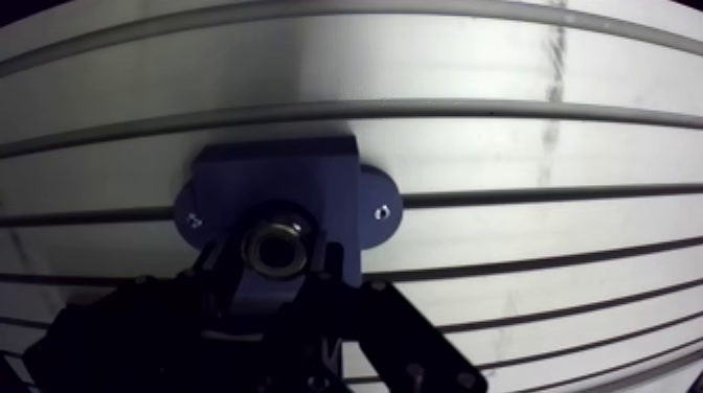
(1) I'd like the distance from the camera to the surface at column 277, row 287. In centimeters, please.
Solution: 20.0 centimeters
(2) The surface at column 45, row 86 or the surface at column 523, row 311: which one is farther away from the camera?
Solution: the surface at column 523, row 311
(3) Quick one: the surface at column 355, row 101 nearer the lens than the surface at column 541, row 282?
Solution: yes
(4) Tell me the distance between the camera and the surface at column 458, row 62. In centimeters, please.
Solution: 17.3 centimeters
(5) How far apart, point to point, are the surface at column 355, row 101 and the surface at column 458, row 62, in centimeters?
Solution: 5.3 centimeters
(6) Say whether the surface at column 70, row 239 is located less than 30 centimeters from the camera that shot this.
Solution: yes
